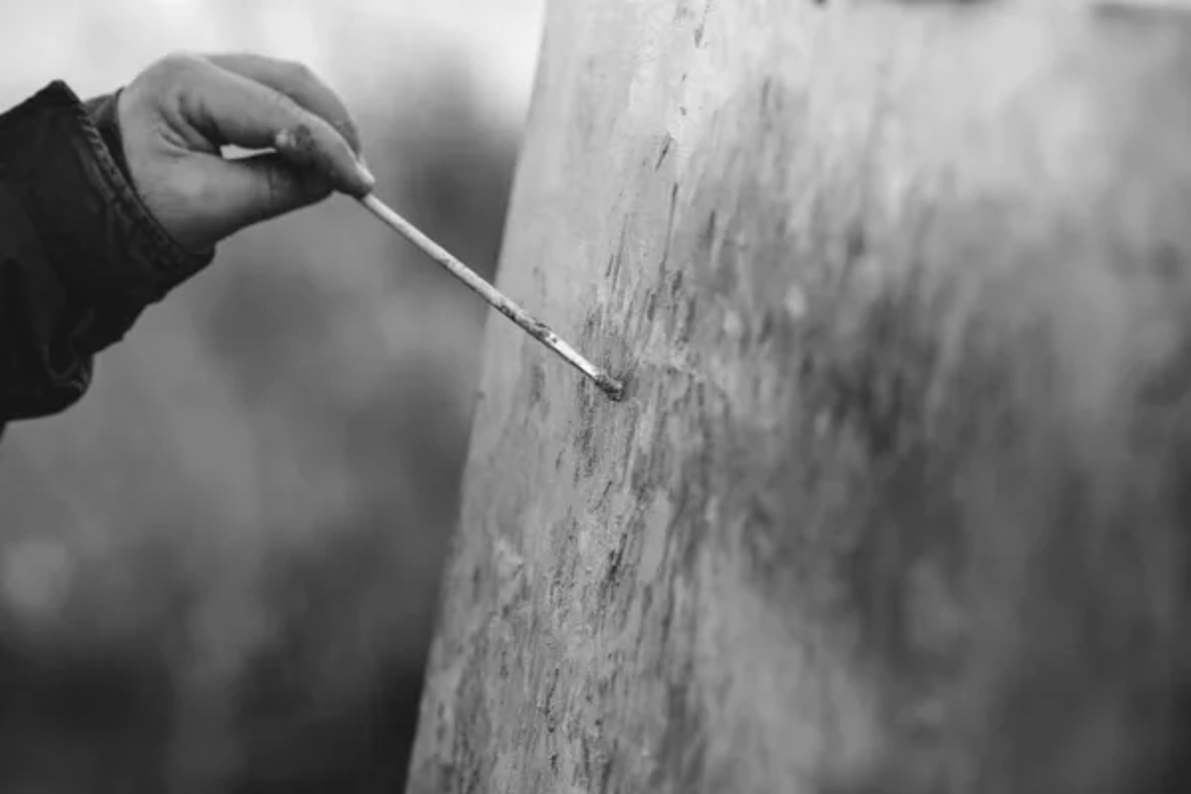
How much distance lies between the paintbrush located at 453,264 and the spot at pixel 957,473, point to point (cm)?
about 24.4 cm
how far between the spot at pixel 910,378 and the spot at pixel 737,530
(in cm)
about 7.3 cm
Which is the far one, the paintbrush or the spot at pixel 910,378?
the paintbrush
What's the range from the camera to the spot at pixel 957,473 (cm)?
about 39.2 cm
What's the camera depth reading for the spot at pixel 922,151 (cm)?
about 40.1 cm
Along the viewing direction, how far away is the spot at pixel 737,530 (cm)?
about 44.9 cm
